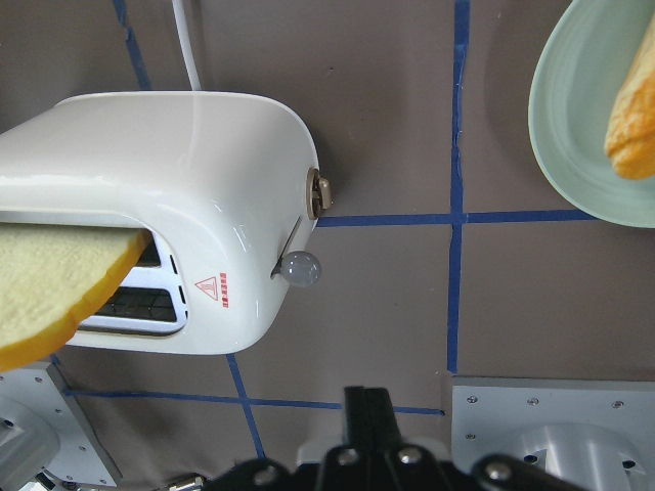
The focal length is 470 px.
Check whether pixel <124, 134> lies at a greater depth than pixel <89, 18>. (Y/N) N.
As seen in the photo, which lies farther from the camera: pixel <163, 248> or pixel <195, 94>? Pixel <195, 94>.
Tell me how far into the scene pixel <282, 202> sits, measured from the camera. Around 30.0 cm.
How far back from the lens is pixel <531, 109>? Around 31.9 cm.
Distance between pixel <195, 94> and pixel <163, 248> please Around 14.9 cm.
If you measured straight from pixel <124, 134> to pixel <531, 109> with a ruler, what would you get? Around 26.6 cm.
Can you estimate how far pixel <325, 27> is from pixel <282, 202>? Around 13.3 cm.
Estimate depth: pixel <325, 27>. Around 33.3 cm.
